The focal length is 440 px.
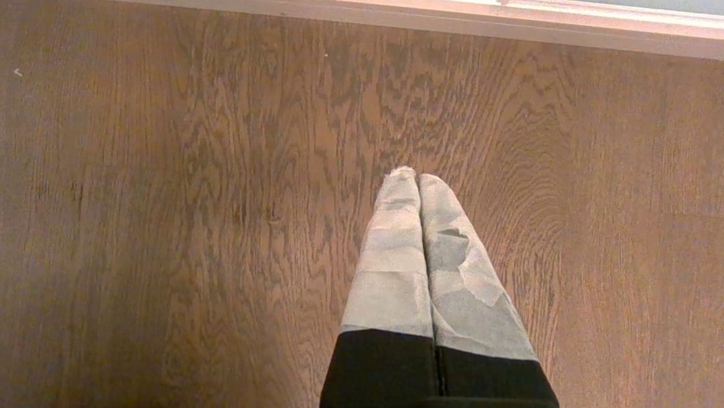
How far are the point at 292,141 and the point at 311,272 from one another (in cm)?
18.3

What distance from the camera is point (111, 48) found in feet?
2.014

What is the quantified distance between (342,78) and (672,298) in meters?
0.570

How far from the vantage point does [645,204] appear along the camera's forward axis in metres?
0.618

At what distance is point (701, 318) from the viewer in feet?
2.022

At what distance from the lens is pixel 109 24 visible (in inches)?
24.21

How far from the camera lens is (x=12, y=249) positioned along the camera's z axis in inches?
23.76

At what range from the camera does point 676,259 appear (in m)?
0.618

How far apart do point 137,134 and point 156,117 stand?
0.035 metres

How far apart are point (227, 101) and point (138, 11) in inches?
6.96

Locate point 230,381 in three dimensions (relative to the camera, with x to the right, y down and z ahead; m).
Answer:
(-0.180, 0.243, 0.601)

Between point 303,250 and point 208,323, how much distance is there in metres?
0.164

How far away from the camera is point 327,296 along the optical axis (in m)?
0.605

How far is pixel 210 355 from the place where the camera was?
60.2 cm

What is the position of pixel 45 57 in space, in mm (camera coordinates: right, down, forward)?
(-436, -202, 613)

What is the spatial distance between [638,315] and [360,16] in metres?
0.579

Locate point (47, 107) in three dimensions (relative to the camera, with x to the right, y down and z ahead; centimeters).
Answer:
(-43.2, -13.2, 61.0)

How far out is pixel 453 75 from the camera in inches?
24.21
